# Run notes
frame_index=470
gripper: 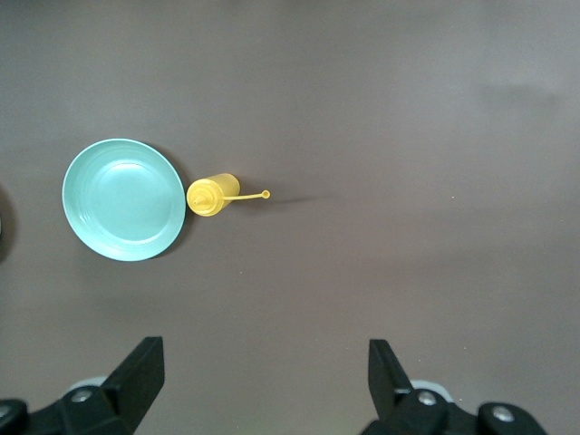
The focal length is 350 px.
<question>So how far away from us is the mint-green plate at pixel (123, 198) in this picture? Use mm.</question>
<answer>579 millimetres</answer>
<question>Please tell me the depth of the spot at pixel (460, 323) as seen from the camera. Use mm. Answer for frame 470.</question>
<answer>625 millimetres</answer>
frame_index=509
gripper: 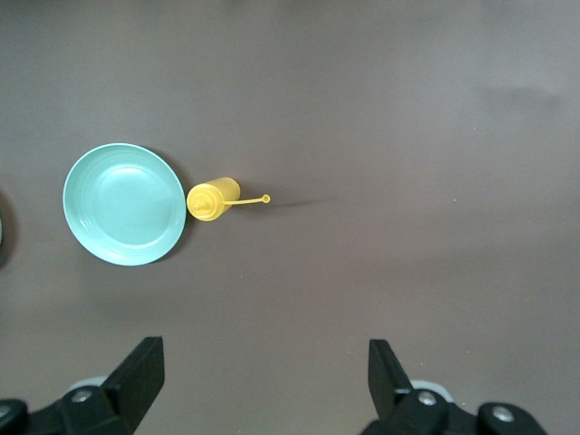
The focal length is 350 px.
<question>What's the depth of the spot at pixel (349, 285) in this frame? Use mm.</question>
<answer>607 millimetres</answer>
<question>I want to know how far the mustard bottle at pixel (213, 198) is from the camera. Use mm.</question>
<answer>433 millimetres</answer>
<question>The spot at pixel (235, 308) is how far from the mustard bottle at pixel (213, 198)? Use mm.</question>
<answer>259 millimetres</answer>
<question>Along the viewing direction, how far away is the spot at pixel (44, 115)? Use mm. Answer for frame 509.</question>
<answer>559 millimetres</answer>
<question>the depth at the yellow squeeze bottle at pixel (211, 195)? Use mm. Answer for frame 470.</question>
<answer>431 millimetres</answer>
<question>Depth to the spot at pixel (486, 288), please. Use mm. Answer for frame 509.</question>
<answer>607 millimetres</answer>
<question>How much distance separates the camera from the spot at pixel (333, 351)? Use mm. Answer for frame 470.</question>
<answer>635 millimetres</answer>
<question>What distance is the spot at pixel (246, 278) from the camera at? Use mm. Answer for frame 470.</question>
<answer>610 millimetres</answer>
